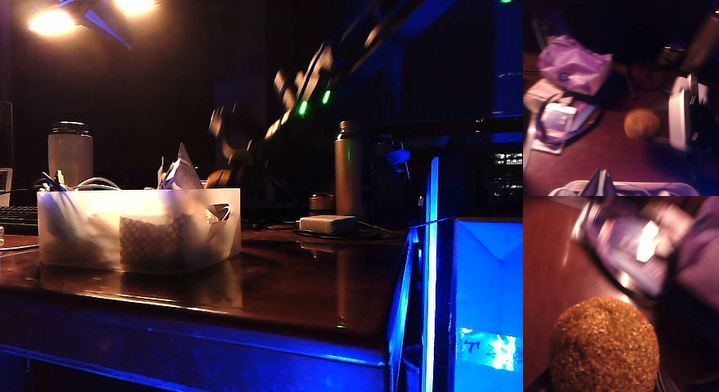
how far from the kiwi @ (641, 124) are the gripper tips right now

23.4 centimeters

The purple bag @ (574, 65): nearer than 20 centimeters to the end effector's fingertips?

No

